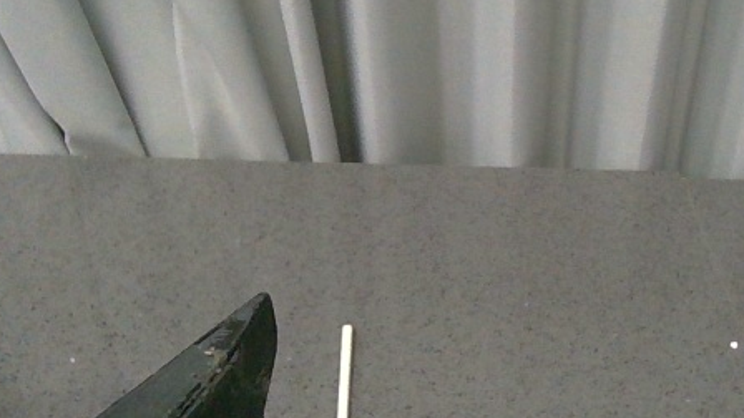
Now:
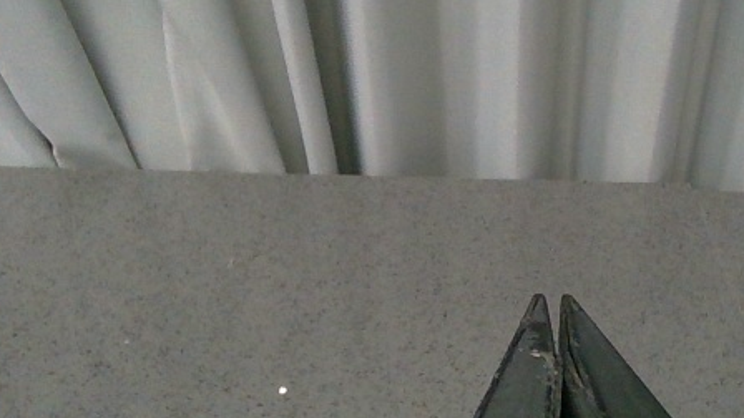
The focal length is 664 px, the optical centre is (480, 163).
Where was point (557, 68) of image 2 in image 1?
[551, 60]
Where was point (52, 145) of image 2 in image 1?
[64, 133]
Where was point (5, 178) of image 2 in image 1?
[19, 164]
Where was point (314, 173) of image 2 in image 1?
[317, 161]
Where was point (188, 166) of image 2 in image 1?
[195, 154]
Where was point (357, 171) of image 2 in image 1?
[359, 159]
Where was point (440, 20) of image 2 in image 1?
[439, 13]
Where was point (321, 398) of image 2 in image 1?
[325, 366]
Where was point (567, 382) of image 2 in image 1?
on the gripper
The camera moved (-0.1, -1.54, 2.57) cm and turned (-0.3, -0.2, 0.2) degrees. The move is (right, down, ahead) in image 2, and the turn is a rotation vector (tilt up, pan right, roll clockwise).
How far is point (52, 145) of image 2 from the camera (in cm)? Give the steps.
Match in image 1: (64, 133)
Lens distortion: small
Without the rotation = (64, 133) rotated by (0.3, 0.2, -0.2) degrees = (67, 131)
Disparity in x = 67 - 52 = 15 px
Pixels from centre = 67 - 480 = -413 px
Depth = (focal length · move right - pixels from centre · move ahead) / disparity = (664 · (-0.1) - (-413) · 2.57) / 15 = (-66.4 - (-1061.41)) / 15 = 995.01 / 15 = 66.3 cm
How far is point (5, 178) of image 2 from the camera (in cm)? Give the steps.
Match in image 1: (19, 164)
Lens distortion: small
Without the rotation = (19, 164) rotated by (0.3, 0.2, -0.2) degrees = (22, 162)
Disparity in x = 22 - 5 = 17 px
Pixels from centre = 22 - 480 = -458 px
Depth = (focal length · move right - pixels from centre · move ahead) / disparity = (664 · (-0.1) - (-458) · 2.57) / 17 = (-66.4 - (-1177.06)) / 17 = 1110.66 / 17 = 65.3 cm
